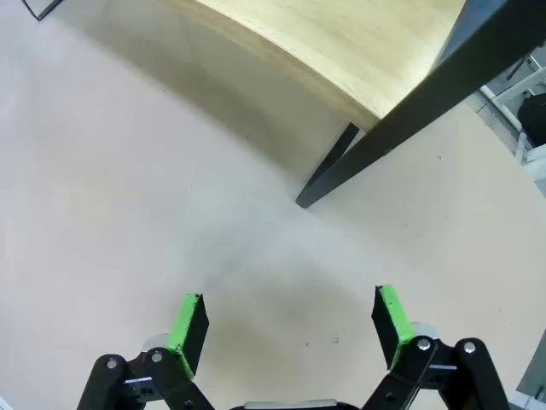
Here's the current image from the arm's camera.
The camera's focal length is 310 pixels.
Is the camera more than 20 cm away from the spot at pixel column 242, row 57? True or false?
true
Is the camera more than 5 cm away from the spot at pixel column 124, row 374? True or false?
true
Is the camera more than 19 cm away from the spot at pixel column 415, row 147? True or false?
true
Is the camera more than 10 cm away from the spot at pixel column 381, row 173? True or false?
true
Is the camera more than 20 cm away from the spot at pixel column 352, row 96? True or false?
false
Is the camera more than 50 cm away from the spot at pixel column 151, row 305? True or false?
false
